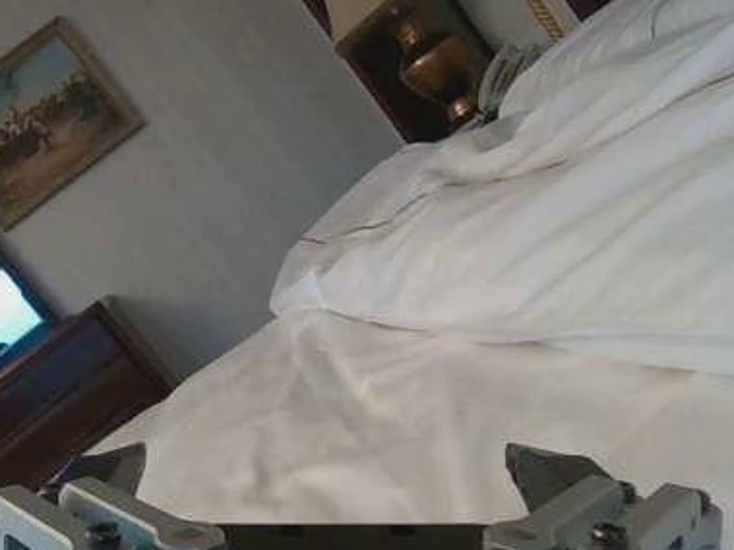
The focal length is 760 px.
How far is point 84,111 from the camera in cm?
331.1

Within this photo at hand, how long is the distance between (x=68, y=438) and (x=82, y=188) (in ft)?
3.717

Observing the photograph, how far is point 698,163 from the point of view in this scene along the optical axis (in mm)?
434

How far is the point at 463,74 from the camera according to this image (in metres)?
2.365

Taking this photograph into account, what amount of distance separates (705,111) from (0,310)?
3.296m

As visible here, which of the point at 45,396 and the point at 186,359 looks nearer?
the point at 45,396

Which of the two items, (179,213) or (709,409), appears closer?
(709,409)

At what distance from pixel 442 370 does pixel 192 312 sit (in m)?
2.946

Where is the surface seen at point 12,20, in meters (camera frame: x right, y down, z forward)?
(-1.570, -1.132, 3.233)

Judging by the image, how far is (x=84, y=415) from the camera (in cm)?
287.2

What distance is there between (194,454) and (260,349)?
0.442 m

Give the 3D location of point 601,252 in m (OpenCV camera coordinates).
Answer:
(0.138, -0.013, 0.468)

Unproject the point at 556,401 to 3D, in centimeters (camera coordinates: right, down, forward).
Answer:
(11.6, 7.9, 48.1)

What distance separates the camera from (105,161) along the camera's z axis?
334.2 centimetres

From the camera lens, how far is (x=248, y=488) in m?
0.662

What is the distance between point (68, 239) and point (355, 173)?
135.8 cm

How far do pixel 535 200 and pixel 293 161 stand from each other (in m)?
3.059

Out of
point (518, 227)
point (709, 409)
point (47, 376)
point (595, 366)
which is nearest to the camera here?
point (709, 409)

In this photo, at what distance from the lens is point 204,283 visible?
3461mm

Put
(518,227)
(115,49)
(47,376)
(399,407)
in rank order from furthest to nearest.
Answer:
(115,49)
(47,376)
(399,407)
(518,227)

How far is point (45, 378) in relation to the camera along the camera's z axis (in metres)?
2.827

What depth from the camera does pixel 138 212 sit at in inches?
133.13

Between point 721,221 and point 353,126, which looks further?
point 353,126
